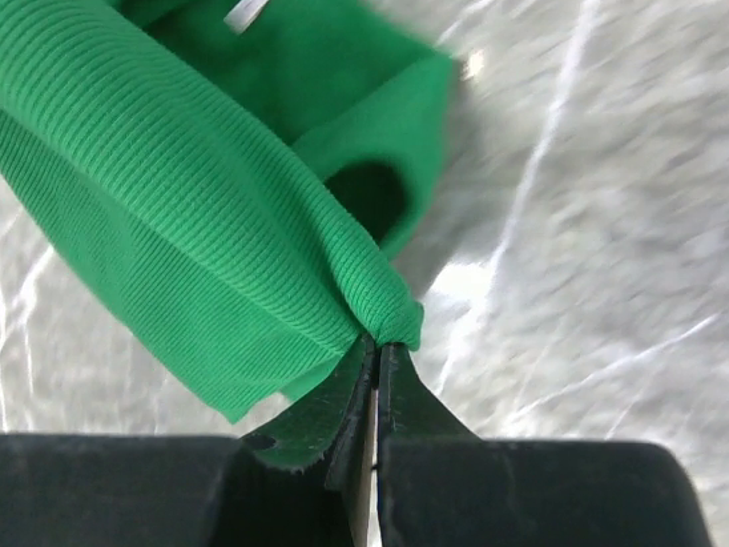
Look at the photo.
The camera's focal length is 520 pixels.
what depth is point (x=470, y=16) at
Tell me briefly.
In this image, the depth of point (x=470, y=16) is roughly 19.0 centimeters.
For this image, determine the depth of point (x=289, y=370). Tell me briefly.
The distance between the lens and point (x=289, y=370) is 19.6 centimeters.
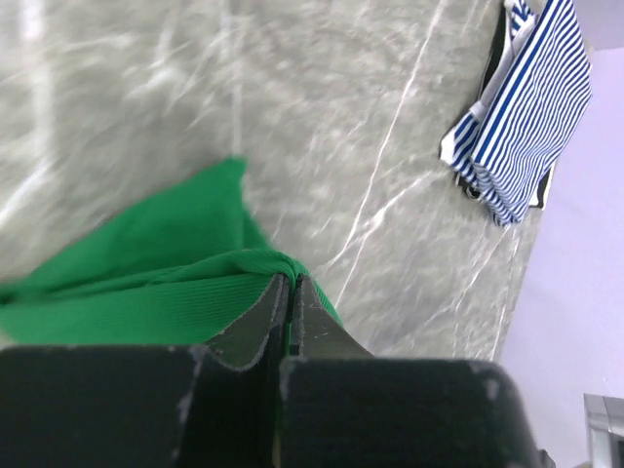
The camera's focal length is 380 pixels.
what depth is point (x=181, y=122) at
Tell me briefly.
In this image, the depth of point (x=181, y=122) is roughly 23.4 centimeters.
For this image, determine the depth of point (x=24, y=80). Tell me briefly.
The distance between the lens and point (x=24, y=80) is 18.5 centimeters.
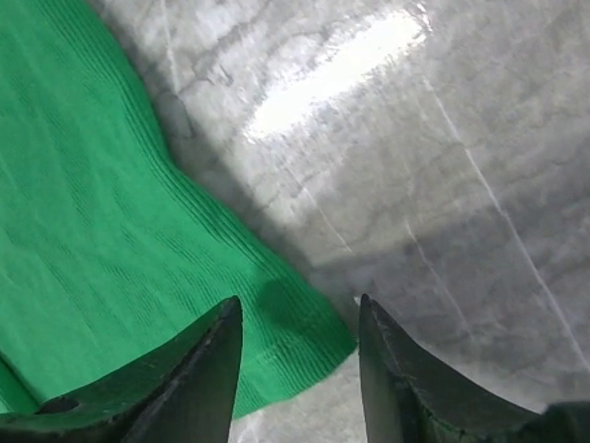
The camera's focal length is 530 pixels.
what depth is point (x=535, y=232) at
Tell me briefly.
In this image, the depth of point (x=535, y=232) is roughly 12.0 centimeters.
For this image, determine the depth of point (x=162, y=30). Tell me briefly.
The distance between the lens and point (x=162, y=30) is 15.3 centimeters.
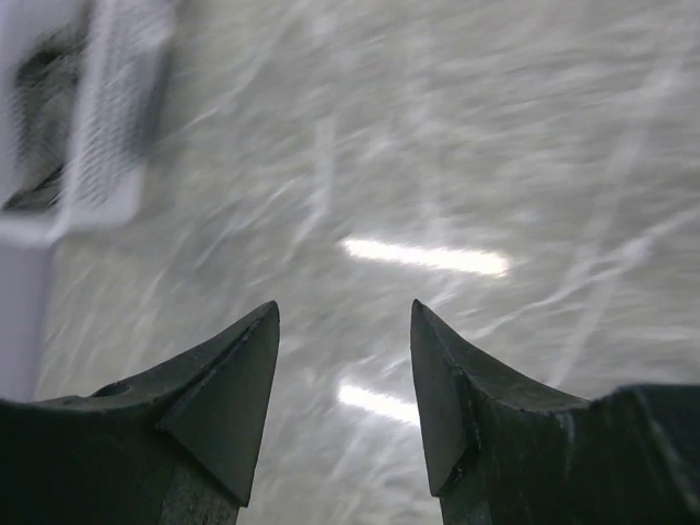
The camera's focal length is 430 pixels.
what depth is point (x=673, y=223) at
Tell me briefly.
In this image, the depth of point (x=673, y=223) is roughly 27.9 centimeters.
For this image, determine the depth of point (x=663, y=68). Tell me briefly.
The distance between the lens and point (x=663, y=68) is 28.7 centimeters.
